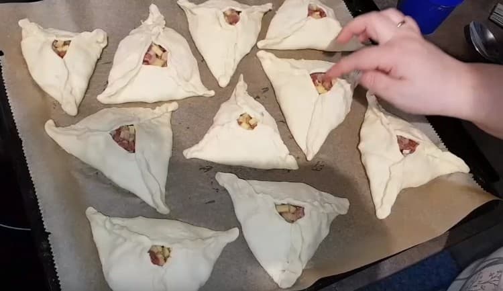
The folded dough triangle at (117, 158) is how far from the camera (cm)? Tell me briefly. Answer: Along the camera's viewing axis, the folded dough triangle at (117, 158) is 92.4 cm out.
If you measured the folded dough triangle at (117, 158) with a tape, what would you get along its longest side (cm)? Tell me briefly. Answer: From one end to the other, the folded dough triangle at (117, 158) is roughly 14.0 cm.
